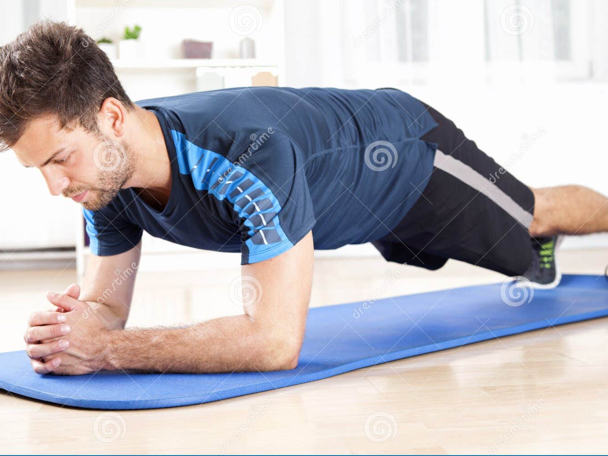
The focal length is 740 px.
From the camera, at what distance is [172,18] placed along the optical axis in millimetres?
3629

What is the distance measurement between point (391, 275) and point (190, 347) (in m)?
1.82

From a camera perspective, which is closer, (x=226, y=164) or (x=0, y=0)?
(x=226, y=164)

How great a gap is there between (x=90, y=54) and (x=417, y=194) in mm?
754

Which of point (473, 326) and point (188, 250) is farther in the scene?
point (188, 250)

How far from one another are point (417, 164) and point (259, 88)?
390 millimetres

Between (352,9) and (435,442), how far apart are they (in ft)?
9.77

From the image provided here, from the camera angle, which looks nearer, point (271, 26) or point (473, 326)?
point (473, 326)

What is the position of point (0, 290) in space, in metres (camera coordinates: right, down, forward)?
(-1.12, 0.23, 2.77)

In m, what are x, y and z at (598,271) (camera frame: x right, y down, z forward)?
(1.13, 0.17, 2.85)

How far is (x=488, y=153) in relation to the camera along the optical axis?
3773 mm

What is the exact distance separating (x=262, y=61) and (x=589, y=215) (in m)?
1.94

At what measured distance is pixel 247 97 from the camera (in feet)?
4.62

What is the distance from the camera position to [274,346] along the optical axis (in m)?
1.25

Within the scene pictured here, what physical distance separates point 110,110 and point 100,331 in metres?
0.38

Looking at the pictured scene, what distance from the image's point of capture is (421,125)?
5.49 feet

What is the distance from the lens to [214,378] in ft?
4.12

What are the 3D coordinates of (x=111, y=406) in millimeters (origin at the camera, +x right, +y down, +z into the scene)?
(-292, 271, 1130)

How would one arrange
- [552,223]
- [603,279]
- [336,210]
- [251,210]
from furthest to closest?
[603,279]
[552,223]
[336,210]
[251,210]

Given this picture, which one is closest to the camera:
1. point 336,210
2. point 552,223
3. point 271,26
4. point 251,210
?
point 251,210

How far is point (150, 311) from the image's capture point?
7.21 ft

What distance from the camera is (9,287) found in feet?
9.44

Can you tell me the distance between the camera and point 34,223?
3.50m
